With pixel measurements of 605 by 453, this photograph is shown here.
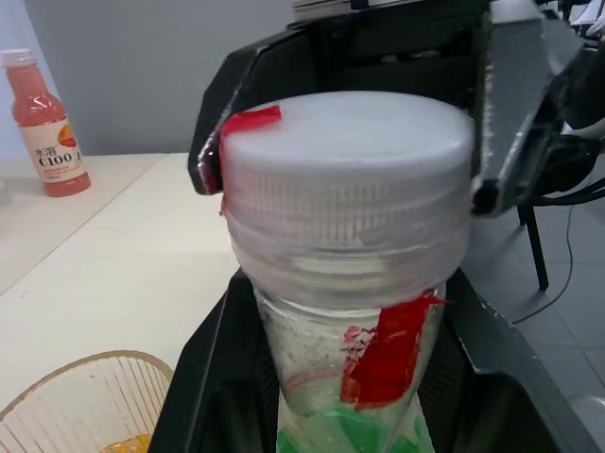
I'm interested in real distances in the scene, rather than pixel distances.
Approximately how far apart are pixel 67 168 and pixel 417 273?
591 mm

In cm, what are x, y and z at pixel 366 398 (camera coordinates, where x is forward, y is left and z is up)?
(6.2, -1.1, -2.9)

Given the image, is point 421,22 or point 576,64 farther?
point 421,22

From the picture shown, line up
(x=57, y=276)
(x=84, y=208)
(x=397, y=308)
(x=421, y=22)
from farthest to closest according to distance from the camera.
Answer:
(x=84, y=208) > (x=57, y=276) > (x=421, y=22) > (x=397, y=308)

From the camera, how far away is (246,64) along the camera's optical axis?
0.074m

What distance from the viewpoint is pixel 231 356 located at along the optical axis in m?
0.058

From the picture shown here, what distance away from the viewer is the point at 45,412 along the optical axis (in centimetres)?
14.3

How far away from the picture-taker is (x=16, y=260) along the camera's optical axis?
39.6cm

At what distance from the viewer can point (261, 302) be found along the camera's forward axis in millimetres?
62

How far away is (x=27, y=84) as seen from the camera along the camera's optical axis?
48.2 centimetres

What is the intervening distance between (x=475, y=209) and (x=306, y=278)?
0.086 feet

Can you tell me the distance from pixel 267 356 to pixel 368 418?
0.070 ft

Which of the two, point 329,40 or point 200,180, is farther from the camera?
point 329,40

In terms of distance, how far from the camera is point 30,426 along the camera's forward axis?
0.452 feet

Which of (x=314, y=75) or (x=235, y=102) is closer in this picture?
(x=235, y=102)

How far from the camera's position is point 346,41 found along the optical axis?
10.2 cm

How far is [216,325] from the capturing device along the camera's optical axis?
2.48 inches

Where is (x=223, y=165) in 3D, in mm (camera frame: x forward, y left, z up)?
(59, 12, 10)

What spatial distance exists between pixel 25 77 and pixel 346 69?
0.547 m

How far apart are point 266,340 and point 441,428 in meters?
0.032

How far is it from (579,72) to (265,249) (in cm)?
6.6

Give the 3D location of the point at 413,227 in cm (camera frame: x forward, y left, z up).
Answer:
(5.2, -1.6, 0.0)

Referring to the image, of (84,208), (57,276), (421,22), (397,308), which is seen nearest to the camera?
(397,308)
